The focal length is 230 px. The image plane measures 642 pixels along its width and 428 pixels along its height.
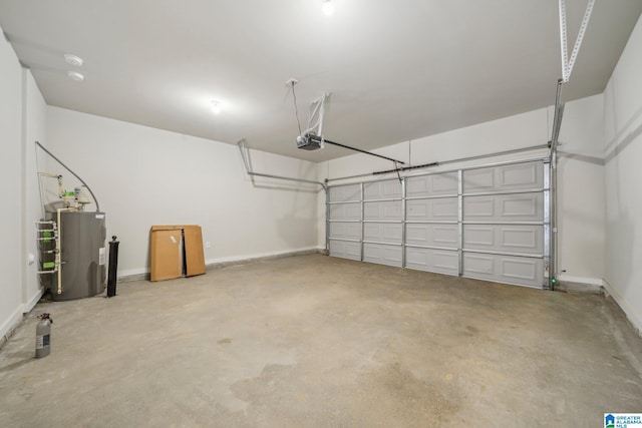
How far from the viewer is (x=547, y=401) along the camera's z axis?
4.68 feet

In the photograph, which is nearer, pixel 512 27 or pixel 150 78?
pixel 512 27

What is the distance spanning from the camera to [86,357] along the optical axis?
1.88 metres

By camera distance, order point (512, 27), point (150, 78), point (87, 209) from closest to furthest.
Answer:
point (512, 27), point (150, 78), point (87, 209)

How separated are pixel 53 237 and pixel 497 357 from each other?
202 inches

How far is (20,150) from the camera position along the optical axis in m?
2.55

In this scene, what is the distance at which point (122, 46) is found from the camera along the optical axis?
2.36 meters

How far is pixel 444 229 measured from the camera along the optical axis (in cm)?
478

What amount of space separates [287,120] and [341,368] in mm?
3809

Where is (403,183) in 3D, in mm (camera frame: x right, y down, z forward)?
(1906, -693, 5387)

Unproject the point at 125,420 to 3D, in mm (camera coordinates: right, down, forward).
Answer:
(-1075, 1139, 1289)

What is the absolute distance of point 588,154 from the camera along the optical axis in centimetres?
344

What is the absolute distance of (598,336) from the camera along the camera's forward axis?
2.19m

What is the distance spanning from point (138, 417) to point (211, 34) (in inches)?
117

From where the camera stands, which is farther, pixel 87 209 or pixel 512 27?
pixel 87 209

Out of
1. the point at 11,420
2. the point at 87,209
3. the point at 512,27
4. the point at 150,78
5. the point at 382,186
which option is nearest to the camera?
the point at 11,420

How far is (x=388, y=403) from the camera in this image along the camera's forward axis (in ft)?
4.61

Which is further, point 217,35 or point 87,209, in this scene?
point 87,209

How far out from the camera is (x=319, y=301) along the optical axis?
3152 mm

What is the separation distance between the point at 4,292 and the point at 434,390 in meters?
3.68

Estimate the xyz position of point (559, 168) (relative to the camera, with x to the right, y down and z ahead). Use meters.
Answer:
(3.71, -0.70, 3.64)

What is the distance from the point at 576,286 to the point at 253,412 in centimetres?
471

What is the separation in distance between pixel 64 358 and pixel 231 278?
2.53 metres
